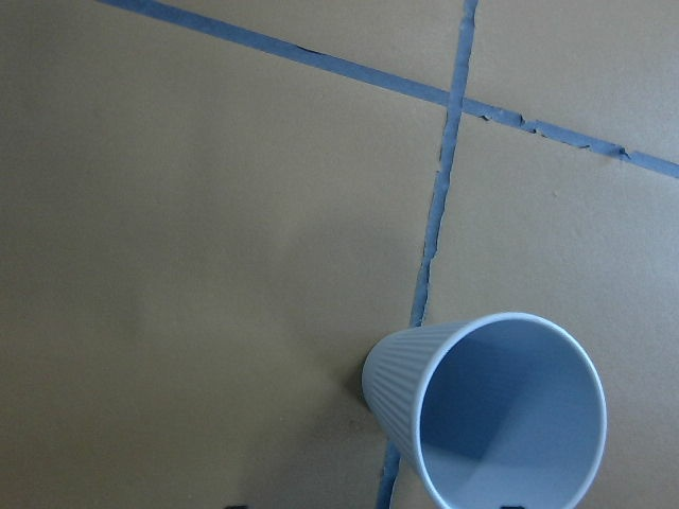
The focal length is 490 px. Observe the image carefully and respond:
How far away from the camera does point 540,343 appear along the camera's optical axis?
21.0cm

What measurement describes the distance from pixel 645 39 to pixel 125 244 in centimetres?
37.5

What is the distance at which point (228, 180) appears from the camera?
27.4 centimetres

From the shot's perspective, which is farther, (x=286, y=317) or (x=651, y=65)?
(x=651, y=65)

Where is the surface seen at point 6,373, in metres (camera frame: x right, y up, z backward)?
(-0.164, -0.058, -0.242)

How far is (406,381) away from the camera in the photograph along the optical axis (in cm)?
19.8

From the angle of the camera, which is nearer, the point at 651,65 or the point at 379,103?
the point at 379,103

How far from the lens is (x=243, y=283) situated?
272 mm

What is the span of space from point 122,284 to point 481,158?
22.4 cm

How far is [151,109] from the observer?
267 millimetres

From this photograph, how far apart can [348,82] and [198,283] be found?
0.482 feet

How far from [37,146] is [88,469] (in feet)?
0.55

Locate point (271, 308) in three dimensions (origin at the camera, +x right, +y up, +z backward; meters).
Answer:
(-0.038, -0.028, -0.275)

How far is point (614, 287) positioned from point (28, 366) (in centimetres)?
35.1

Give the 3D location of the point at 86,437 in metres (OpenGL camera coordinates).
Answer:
(-0.128, -0.091, -0.249)

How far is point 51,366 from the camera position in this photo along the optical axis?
0.811ft

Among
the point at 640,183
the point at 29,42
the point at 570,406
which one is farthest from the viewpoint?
the point at 640,183

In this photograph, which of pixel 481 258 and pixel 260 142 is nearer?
pixel 260 142

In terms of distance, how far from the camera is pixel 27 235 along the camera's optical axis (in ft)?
0.82

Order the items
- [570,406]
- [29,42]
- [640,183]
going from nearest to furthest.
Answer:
1. [570,406]
2. [29,42]
3. [640,183]

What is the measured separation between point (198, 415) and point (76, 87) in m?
0.18

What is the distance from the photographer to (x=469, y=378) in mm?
273

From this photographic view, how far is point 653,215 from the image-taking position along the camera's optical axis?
1.119 feet
